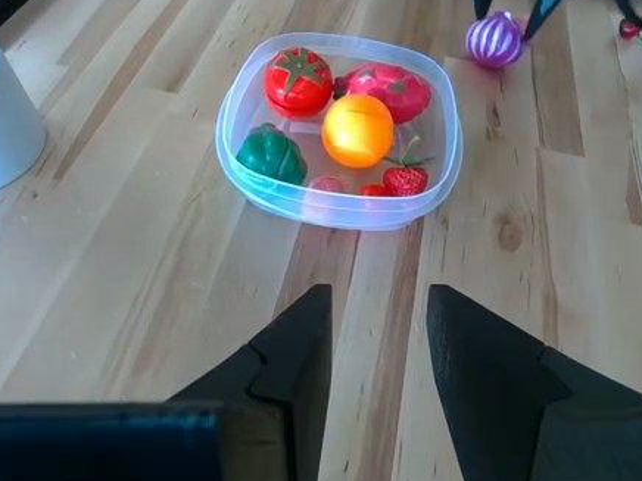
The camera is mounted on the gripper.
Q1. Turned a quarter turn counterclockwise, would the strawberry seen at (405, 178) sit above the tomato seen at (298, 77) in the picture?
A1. Yes

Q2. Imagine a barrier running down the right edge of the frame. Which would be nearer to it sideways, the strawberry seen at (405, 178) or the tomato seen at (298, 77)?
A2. The strawberry

